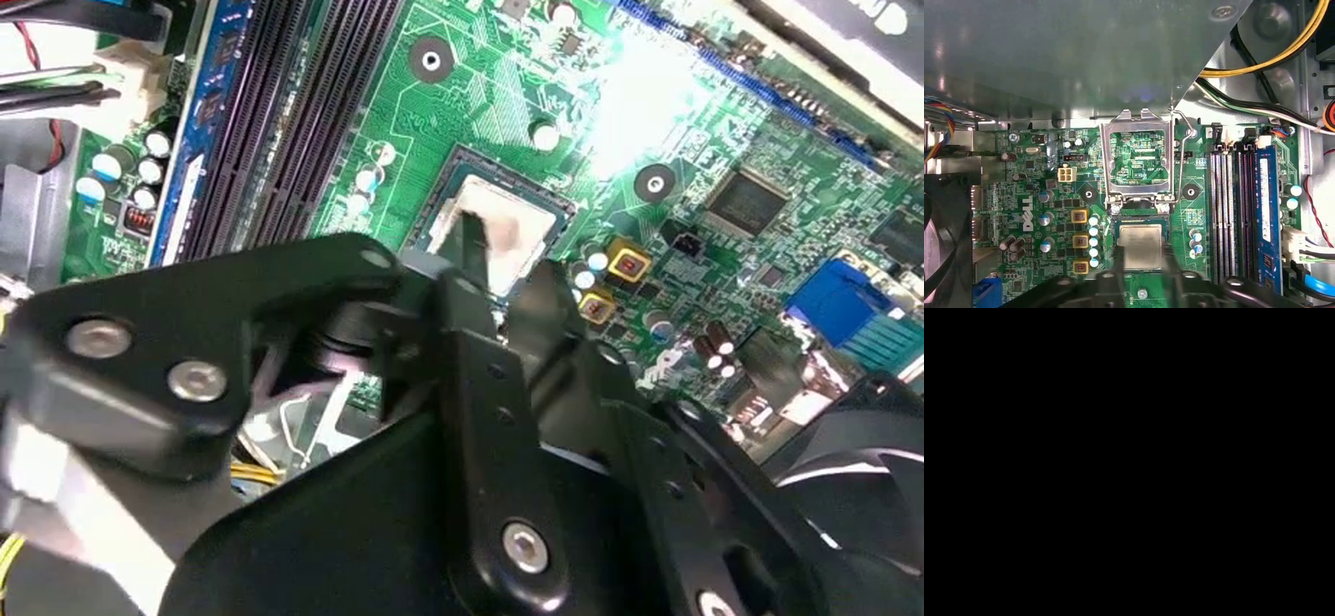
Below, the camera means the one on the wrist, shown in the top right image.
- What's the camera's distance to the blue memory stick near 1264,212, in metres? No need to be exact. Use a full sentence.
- In camera coordinates, the blue memory stick near 1264,212 has a depth of 0.17 m.
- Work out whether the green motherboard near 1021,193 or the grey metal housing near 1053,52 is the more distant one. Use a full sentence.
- From the camera's viewpoint, the farther of the green motherboard near 1021,193 and the grey metal housing near 1053,52 is the green motherboard.
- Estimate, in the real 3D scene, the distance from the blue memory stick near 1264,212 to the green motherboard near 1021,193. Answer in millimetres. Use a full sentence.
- The real-world distance between the blue memory stick near 1264,212 and the green motherboard near 1021,193 is approximately 173 mm.
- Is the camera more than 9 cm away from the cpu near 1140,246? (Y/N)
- Y
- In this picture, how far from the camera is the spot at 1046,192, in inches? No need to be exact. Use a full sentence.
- Looking through the camera, the spot at 1046,192 is about 7 in away.
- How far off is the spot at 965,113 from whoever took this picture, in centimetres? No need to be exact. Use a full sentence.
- Looking through the camera, the spot at 965,113 is about 17 cm away.
